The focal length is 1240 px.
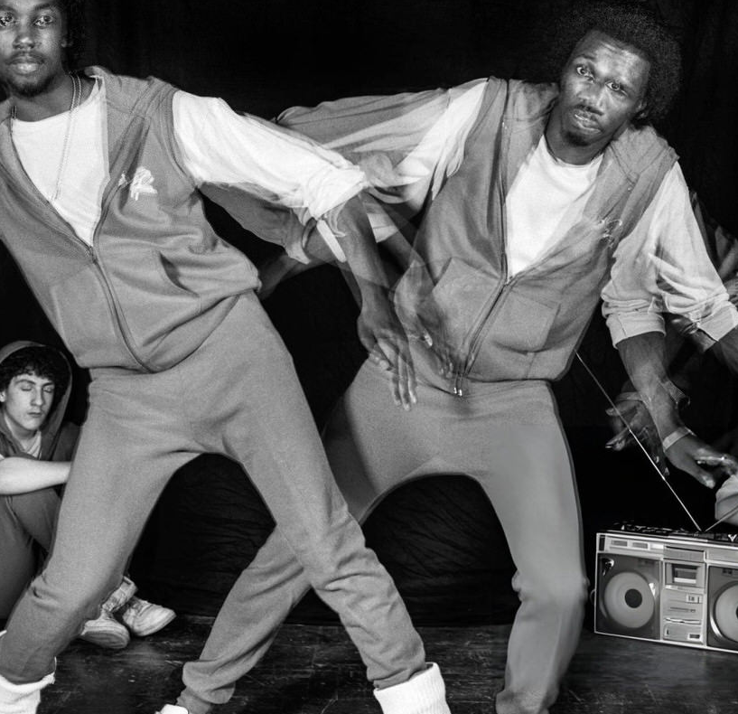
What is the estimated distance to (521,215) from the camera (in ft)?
9.07

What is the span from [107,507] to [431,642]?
1794mm

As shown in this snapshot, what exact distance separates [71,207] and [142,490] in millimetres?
615

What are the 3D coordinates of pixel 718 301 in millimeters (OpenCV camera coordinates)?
(816, -130, 2878)

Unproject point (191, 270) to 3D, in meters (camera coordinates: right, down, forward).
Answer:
(-0.38, -0.19, 2.67)

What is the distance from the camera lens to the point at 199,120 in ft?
8.70

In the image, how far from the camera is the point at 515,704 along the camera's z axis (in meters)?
2.81

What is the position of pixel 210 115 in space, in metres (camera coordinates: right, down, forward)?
(-0.34, -0.51, 2.64)

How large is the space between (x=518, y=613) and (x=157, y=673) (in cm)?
142

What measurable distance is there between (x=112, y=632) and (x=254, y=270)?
1653mm

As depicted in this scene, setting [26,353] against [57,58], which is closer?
[57,58]

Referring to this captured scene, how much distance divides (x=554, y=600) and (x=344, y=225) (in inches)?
36.0

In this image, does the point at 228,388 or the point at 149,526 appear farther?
the point at 149,526

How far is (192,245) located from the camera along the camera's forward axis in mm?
2674

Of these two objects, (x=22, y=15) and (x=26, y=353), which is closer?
(x=22, y=15)

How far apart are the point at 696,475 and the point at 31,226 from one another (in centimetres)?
159

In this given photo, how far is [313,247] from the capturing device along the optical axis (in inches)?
118

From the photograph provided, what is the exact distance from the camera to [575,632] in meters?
2.68

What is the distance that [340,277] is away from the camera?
173 inches

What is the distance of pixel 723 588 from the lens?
13.0ft

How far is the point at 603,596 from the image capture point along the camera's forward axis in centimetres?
415
